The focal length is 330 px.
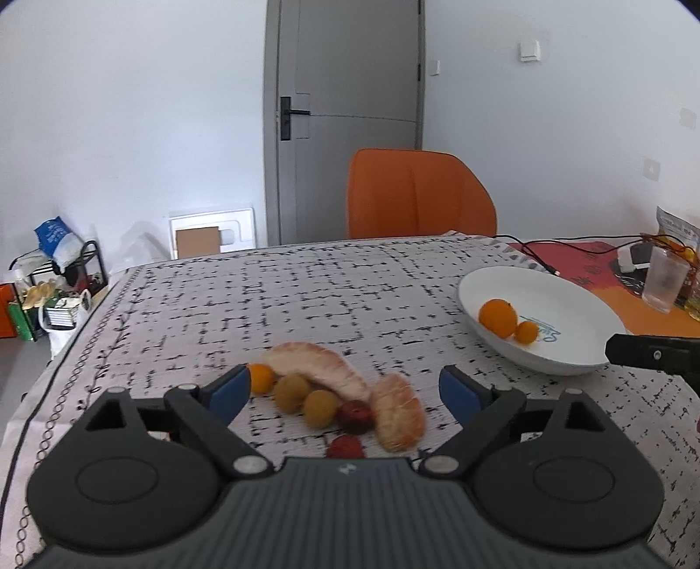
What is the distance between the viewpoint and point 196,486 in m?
0.05

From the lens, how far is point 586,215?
797mm

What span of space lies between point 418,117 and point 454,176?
100.8 centimetres

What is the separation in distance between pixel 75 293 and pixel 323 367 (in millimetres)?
1650

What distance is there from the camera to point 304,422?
0.727ft

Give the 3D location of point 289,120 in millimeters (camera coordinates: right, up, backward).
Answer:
(-296, 869, -1469)

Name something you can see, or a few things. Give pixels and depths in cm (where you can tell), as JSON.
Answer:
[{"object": "plate", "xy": [565, 301], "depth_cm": 34.7}, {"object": "orange chair", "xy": [420, 194], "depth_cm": 86.7}, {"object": "clear cup", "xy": [665, 280]}, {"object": "kumquat", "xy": [261, 377], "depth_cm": 23.8}]

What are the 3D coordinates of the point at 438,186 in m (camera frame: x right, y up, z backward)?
(0.258, 0.302, -0.870)

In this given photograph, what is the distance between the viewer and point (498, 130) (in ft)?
3.65

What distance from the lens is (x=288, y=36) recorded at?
125.0 centimetres

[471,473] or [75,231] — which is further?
[75,231]

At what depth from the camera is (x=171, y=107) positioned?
1.26 metres

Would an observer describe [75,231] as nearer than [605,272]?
No

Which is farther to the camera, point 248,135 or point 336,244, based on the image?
point 248,135

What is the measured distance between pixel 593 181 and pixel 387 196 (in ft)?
2.16

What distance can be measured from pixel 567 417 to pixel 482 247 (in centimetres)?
52.2

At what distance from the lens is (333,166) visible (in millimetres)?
1641

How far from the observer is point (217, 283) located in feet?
1.34
